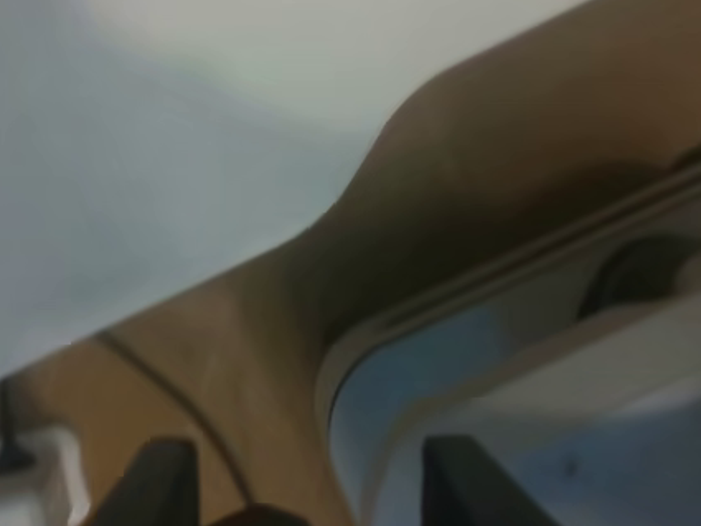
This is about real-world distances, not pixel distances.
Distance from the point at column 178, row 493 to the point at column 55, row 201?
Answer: 21.6 centimeters
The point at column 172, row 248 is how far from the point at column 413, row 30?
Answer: 10.0 centimeters
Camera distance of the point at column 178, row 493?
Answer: 10.4 centimeters
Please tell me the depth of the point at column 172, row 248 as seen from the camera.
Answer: 31.0 centimeters
